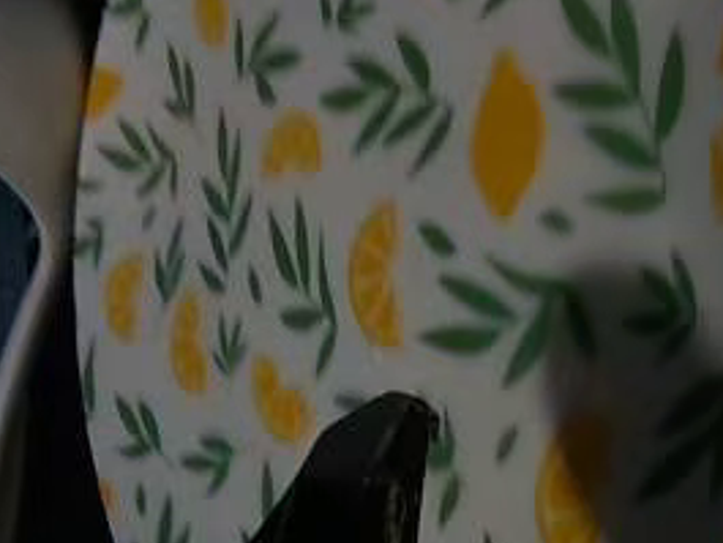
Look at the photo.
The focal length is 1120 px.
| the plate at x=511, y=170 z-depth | 0.150 meters. |
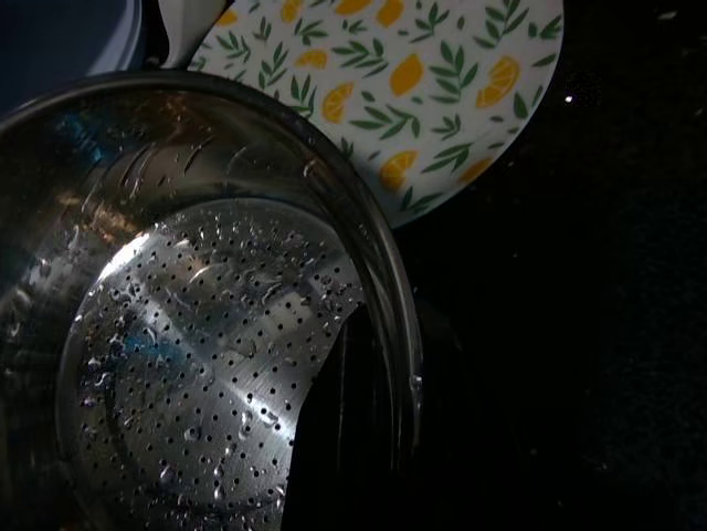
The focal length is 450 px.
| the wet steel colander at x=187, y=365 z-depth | 0.161 meters. |
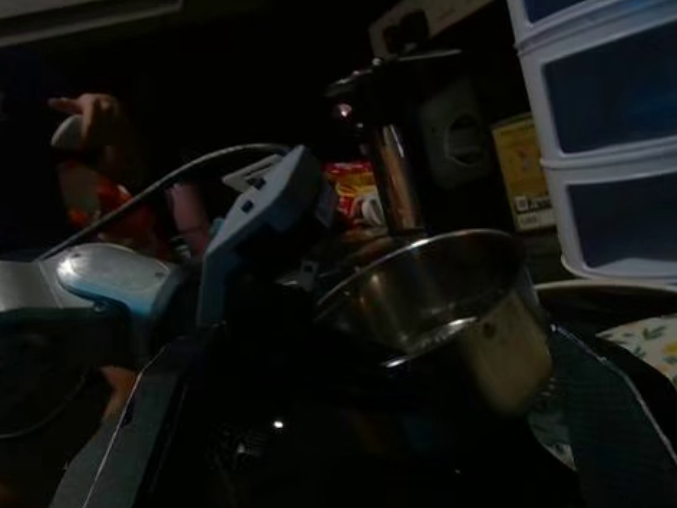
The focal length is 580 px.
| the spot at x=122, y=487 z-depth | 0.068 meters. |
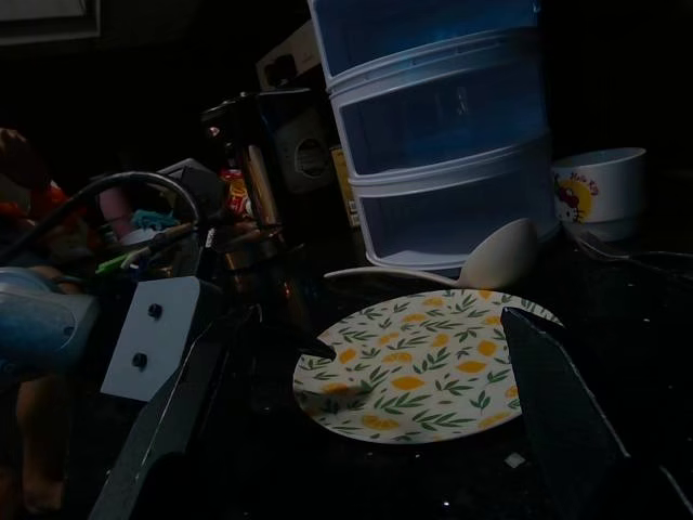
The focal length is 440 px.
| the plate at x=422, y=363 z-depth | 0.314 meters. |
